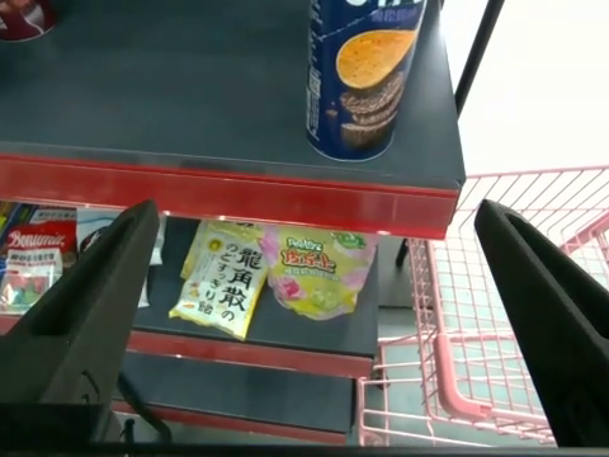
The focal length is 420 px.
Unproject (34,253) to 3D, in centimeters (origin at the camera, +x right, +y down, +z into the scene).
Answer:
(-46.7, 4.3, 68.8)

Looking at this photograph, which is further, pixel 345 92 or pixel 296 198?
pixel 296 198

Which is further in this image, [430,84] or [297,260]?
[297,260]

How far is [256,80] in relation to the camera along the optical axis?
35.4cm

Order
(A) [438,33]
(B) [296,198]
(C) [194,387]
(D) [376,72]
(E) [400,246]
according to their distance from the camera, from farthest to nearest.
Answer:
(E) [400,246]
(C) [194,387]
(A) [438,33]
(B) [296,198]
(D) [376,72]

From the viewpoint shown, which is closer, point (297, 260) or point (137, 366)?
point (297, 260)

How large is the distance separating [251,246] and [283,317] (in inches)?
5.31

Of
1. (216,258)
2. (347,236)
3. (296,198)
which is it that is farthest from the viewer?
(216,258)

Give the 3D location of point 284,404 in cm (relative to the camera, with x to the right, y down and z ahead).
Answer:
(-4.9, 41.9, 98.4)

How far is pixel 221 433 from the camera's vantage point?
1025mm

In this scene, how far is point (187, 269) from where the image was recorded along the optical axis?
0.707 meters

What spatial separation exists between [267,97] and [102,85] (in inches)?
5.81

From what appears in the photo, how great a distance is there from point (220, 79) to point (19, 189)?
187 mm

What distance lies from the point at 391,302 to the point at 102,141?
3.407 ft

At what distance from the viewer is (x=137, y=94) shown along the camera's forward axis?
344 millimetres

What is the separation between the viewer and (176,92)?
0.345 m

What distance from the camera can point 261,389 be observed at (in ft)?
3.279

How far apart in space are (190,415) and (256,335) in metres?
0.476

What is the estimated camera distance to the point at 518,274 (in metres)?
0.104

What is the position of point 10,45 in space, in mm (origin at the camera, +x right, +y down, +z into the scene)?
(-292, -183, 393)

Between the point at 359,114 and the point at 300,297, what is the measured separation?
1.379ft

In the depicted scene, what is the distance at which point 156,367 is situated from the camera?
1021 mm

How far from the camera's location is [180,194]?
305mm
